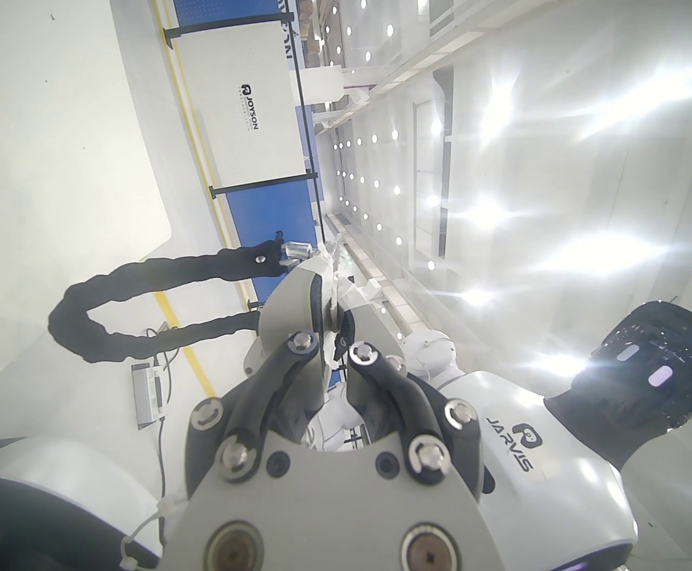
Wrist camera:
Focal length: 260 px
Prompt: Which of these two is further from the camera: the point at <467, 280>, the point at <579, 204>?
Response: point at <467, 280>

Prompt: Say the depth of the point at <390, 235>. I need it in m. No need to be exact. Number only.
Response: 7.1

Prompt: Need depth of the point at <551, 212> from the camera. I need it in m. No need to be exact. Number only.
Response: 3.4

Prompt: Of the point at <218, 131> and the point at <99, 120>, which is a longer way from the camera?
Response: point at <218, 131>

